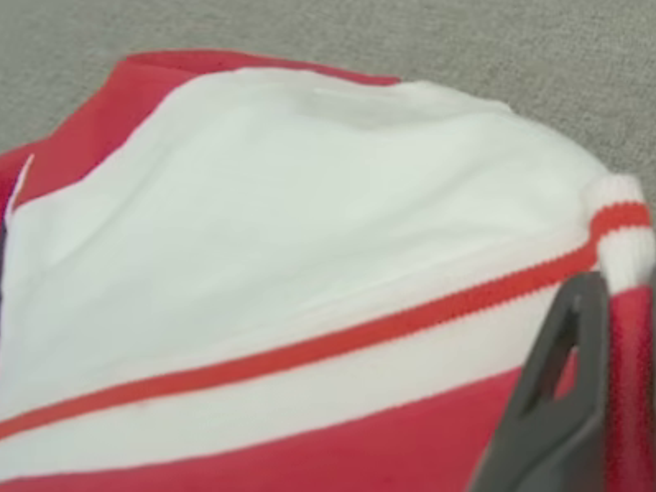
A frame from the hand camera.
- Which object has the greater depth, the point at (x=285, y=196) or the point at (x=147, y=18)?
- The point at (x=147, y=18).
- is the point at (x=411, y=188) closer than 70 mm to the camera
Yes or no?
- No.
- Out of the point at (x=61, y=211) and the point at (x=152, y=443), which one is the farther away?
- The point at (x=61, y=211).
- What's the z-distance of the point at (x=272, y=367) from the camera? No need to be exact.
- 153 mm.
